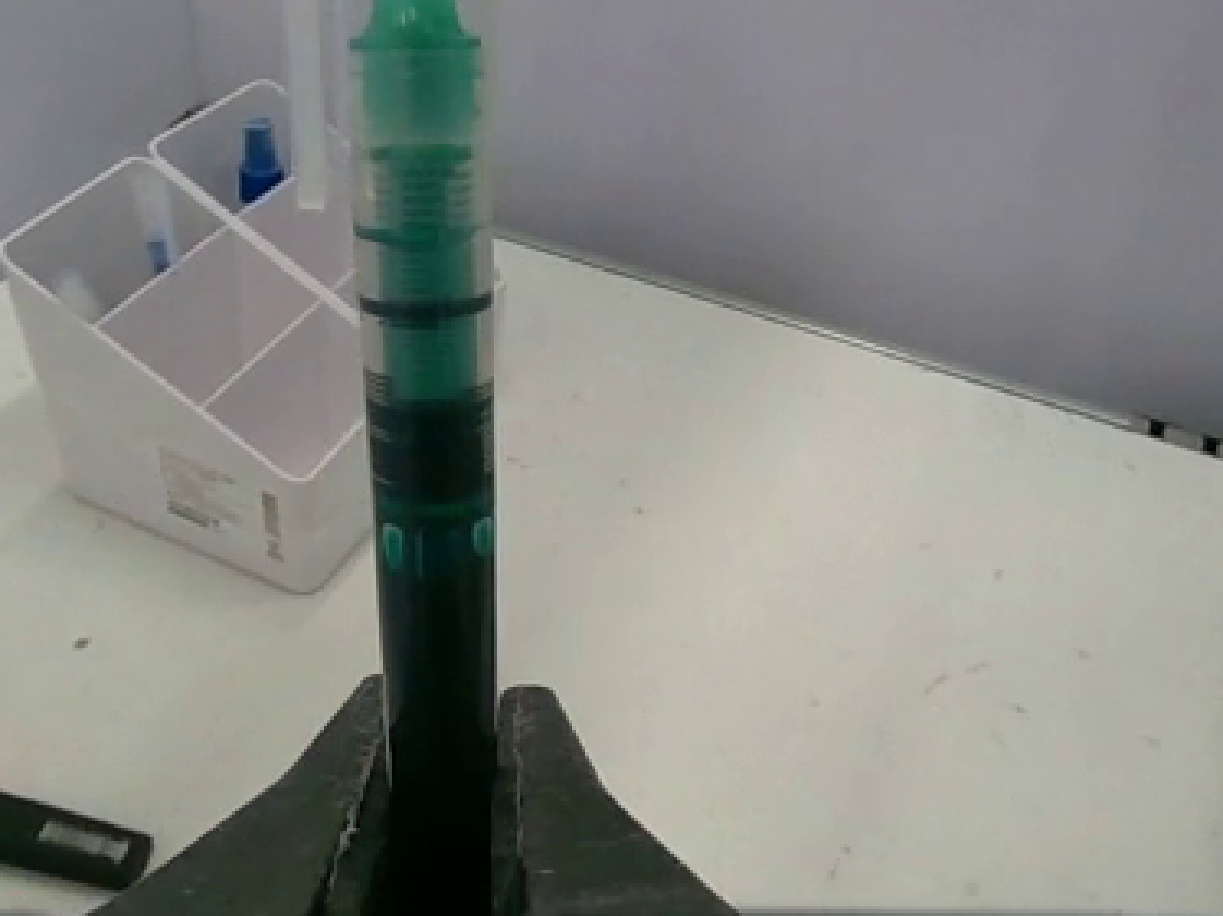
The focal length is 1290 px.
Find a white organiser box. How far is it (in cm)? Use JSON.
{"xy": [266, 475], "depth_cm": 53.2}
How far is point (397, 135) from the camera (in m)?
0.086
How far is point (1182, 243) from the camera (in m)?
0.688
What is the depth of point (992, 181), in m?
0.710
